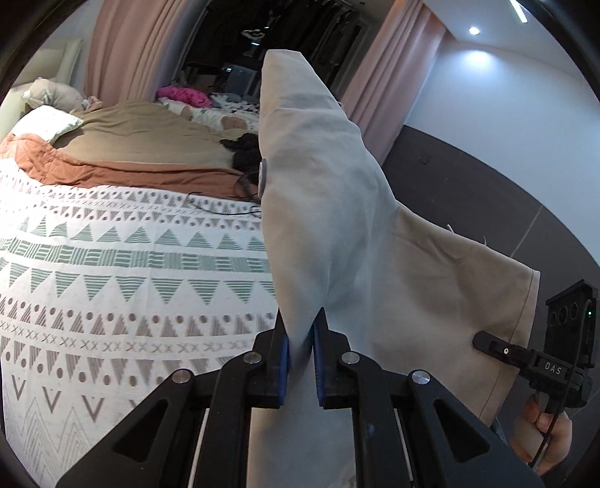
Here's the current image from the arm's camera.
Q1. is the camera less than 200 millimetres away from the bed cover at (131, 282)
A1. No

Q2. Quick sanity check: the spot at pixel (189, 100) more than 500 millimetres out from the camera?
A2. Yes

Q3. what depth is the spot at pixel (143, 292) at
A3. 356 millimetres

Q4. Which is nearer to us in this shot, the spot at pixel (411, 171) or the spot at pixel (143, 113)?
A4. The spot at pixel (143, 113)

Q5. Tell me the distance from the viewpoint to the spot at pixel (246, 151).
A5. 889 millimetres

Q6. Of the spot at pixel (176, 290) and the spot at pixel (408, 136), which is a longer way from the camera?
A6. The spot at pixel (408, 136)

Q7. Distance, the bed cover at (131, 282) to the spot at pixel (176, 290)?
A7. 95 millimetres

